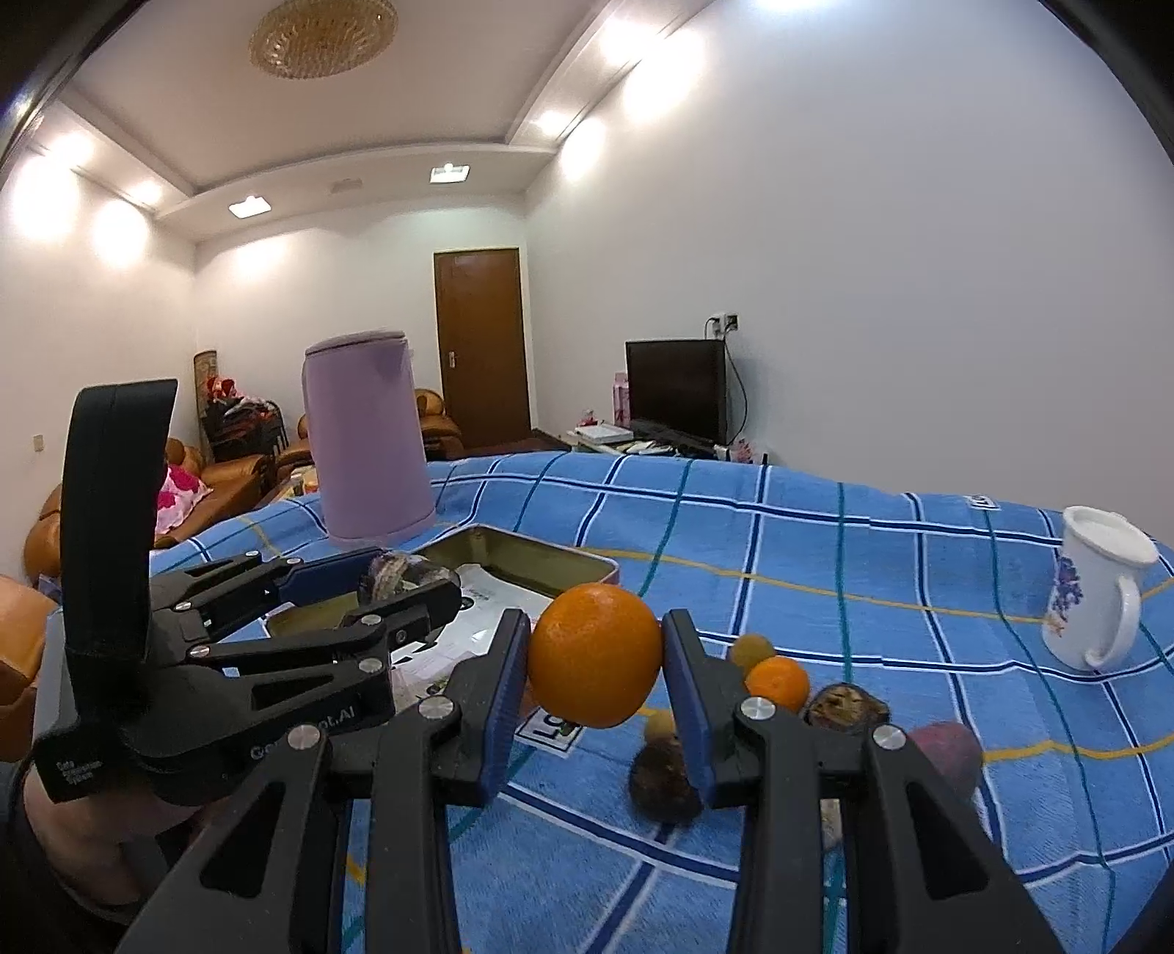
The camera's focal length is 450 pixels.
Which direction, right or left, gets the blue checked cloth at pixel (x=915, y=597) over to the orange at pixel (x=593, y=664)? Left.
Thinking about the orange at pixel (x=593, y=664), would the blue checked cloth at pixel (x=915, y=597) need to go farther away from the camera or closer to the camera to end up in the same spot? Closer.
Would the robot find the orange at pixel (x=593, y=664) too wide for its fingers, which open to 1.5 centimeters? (yes/no) Yes.
